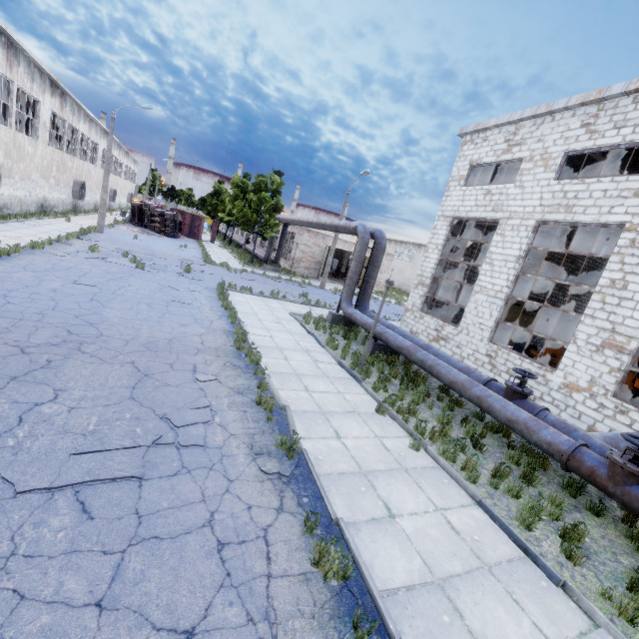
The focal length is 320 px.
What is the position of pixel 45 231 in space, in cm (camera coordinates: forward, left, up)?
(2009, 1724, 556)

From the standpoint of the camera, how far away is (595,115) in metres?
11.2

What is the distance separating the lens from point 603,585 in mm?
4953

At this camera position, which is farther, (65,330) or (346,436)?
(65,330)

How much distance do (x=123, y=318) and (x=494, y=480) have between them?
10.9 meters

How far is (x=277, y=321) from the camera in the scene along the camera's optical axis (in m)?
14.3

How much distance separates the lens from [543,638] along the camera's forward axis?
12.8ft

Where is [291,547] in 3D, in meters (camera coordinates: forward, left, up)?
(4.15, 0.37, -2.96)

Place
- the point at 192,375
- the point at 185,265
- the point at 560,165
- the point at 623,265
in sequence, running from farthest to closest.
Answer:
the point at 185,265, the point at 560,165, the point at 623,265, the point at 192,375

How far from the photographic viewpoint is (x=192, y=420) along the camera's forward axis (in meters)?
6.02

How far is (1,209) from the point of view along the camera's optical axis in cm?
1984

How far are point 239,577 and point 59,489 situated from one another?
8.34ft

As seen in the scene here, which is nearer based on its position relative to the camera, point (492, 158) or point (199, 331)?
point (199, 331)

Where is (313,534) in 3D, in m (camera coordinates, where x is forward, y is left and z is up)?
(4.42, 0.09, -2.98)

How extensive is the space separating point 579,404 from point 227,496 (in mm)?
11288

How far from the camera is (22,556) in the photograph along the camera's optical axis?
3.26 meters

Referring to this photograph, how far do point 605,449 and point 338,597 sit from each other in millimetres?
6891

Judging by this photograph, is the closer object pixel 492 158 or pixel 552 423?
pixel 552 423

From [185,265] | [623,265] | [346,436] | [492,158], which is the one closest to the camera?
[346,436]

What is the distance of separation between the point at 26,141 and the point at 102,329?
2232 centimetres

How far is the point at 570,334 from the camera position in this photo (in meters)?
25.2

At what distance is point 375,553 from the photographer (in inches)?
171

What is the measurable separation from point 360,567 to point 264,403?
12.5 ft
